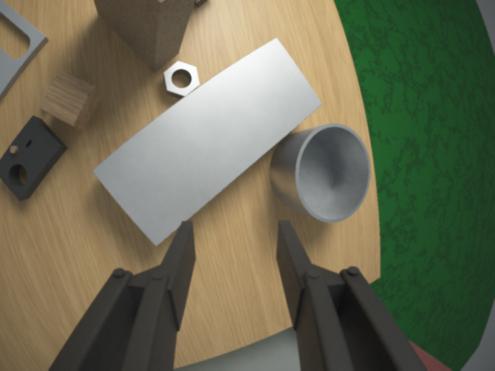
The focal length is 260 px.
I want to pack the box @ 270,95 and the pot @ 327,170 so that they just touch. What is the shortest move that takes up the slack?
about 0.5 inches
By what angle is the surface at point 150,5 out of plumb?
about 0°
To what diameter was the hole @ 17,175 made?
about 1.1 inches
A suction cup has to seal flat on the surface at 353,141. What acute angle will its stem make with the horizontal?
about 2°
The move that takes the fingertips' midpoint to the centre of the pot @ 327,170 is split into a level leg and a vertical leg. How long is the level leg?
about 6.7 inches
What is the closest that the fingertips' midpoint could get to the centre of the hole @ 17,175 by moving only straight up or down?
about 8.2 inches
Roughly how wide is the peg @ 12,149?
about 0.3 inches
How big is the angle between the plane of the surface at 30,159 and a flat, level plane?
about 0°
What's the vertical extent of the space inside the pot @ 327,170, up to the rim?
about 2.7 inches
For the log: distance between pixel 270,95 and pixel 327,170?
about 6.3 inches
